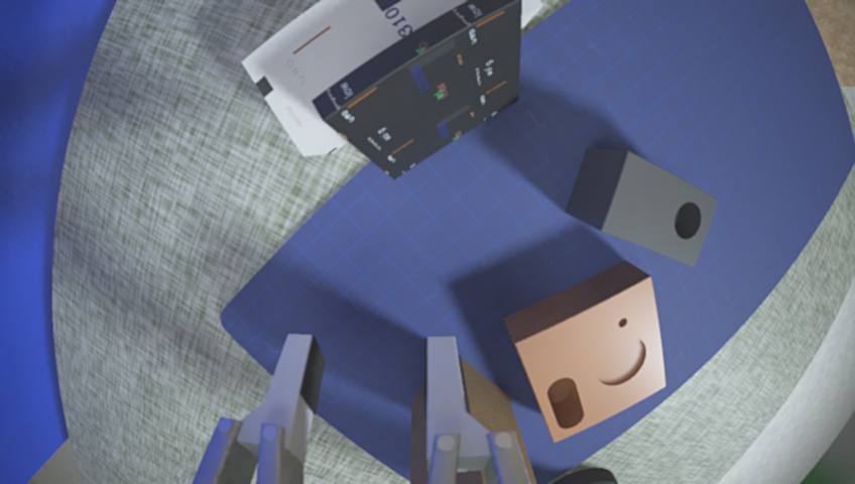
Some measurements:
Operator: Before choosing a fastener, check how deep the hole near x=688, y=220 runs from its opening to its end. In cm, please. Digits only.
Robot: 2.3
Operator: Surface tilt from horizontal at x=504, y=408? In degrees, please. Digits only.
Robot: 90
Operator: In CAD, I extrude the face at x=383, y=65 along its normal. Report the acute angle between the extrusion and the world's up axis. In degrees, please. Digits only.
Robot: 23
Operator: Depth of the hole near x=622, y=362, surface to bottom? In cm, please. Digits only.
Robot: 0.3
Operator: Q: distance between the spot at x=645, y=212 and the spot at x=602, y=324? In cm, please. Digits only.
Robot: 7.7
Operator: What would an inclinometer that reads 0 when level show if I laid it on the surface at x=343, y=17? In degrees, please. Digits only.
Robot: 0
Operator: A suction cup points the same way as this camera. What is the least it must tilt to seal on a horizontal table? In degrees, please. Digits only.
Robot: 15
